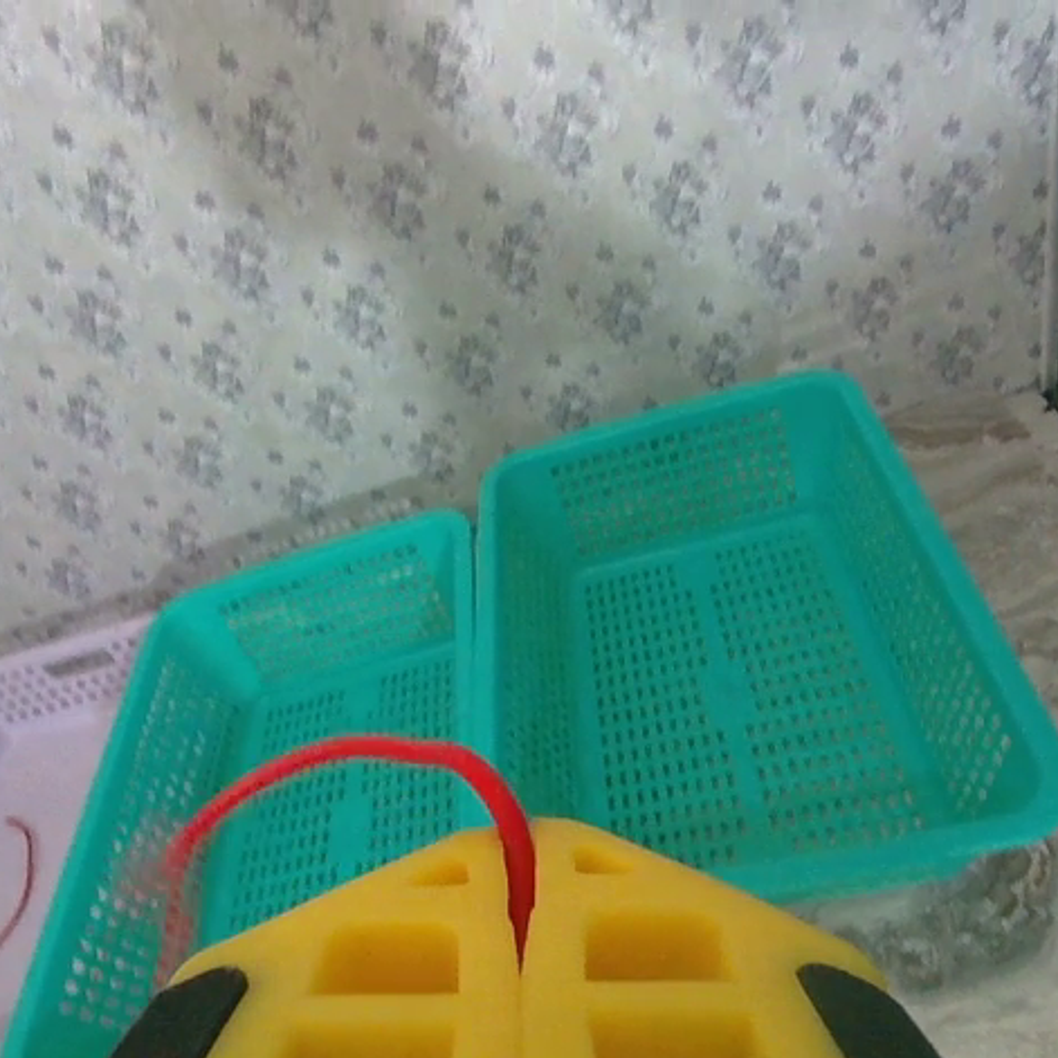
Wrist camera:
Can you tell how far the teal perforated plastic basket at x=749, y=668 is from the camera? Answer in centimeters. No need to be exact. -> 57
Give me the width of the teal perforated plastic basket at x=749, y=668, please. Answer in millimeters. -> 263
